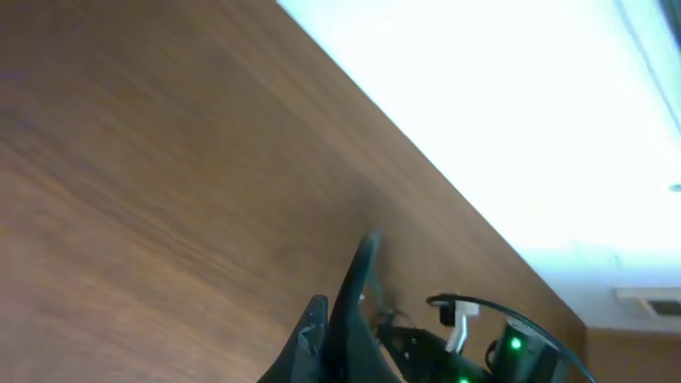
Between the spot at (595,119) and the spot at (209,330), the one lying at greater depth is the spot at (595,119).
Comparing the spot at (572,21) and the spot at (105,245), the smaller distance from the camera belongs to the spot at (105,245).
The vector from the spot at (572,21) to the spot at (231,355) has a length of 582 mm.
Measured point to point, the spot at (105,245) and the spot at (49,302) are 65 mm apart.
